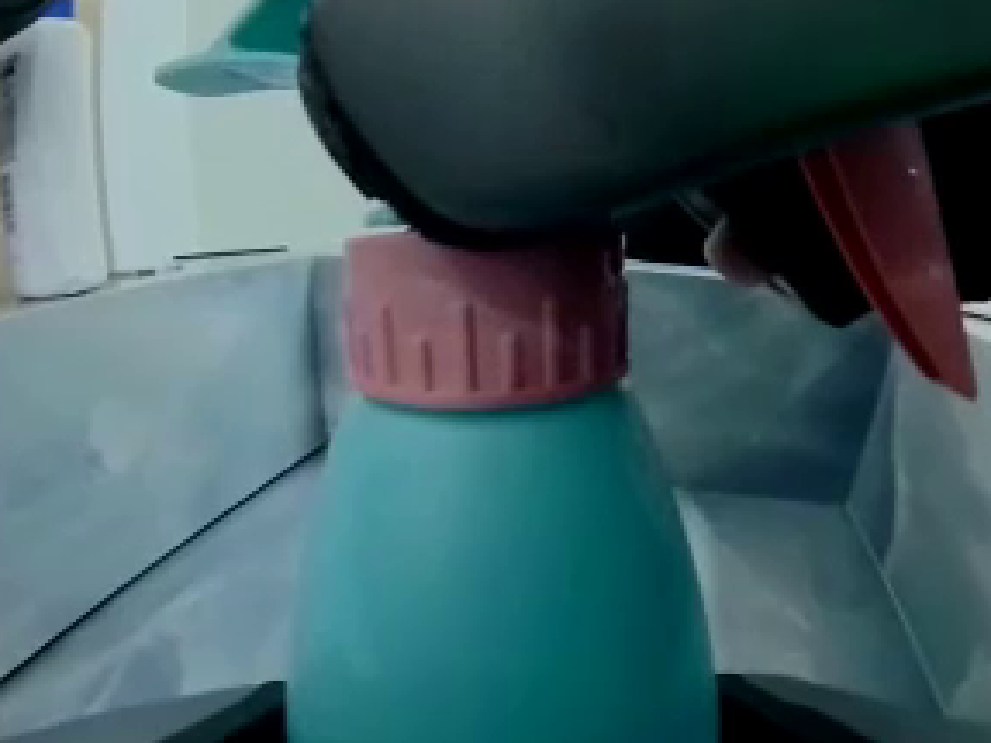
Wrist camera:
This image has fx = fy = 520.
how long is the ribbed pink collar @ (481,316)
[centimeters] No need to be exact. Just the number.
3
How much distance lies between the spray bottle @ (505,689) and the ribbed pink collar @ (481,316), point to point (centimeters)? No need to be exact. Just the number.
3
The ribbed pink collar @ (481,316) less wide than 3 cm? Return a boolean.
true
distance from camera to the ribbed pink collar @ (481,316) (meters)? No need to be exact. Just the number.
0.04
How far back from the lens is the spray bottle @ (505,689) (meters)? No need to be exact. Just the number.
0.04
